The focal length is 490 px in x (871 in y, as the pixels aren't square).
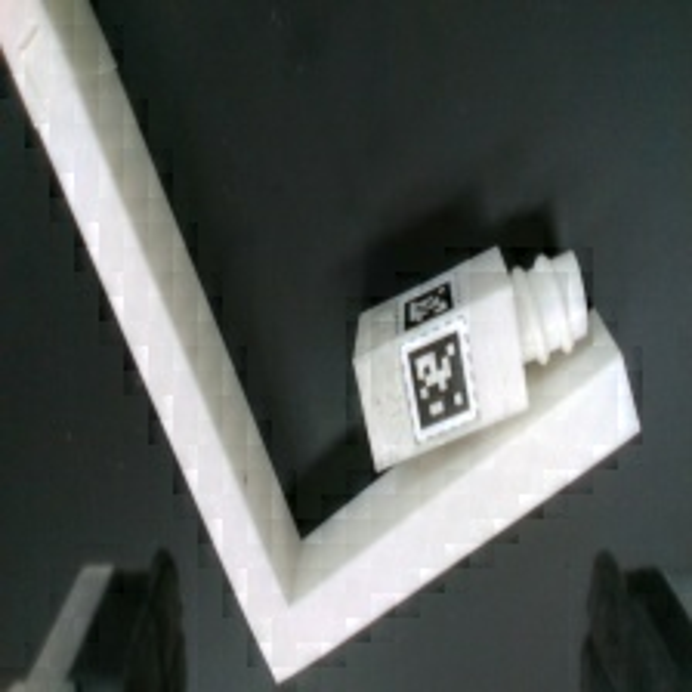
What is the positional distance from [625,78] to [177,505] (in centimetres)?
23.2

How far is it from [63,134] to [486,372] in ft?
0.561

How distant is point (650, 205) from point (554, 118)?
4.5 centimetres

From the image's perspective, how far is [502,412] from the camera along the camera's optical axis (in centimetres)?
19.3

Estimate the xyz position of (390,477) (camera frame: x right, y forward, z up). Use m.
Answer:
(0.019, 0.227, -0.036)

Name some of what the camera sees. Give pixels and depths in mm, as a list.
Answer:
- black counter (464, 125): 200 mm
- white wall (131, 279): 196 mm

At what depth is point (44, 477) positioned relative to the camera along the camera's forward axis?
25.7 cm

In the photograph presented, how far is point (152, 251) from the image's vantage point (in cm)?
20.0

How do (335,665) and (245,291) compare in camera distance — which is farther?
(335,665)

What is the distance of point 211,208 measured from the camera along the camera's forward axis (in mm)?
219

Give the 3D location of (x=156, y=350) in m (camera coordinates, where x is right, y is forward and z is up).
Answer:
(-0.080, 0.201, -0.002)

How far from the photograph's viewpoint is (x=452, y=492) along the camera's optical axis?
203mm

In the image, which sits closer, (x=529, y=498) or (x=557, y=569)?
(x=529, y=498)

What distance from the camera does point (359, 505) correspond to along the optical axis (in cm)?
23.3

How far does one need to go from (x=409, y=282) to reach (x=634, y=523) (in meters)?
0.125

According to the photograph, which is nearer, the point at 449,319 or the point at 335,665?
the point at 449,319

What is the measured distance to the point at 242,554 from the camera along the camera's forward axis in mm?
220

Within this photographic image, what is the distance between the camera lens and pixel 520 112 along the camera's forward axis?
0.647 feet
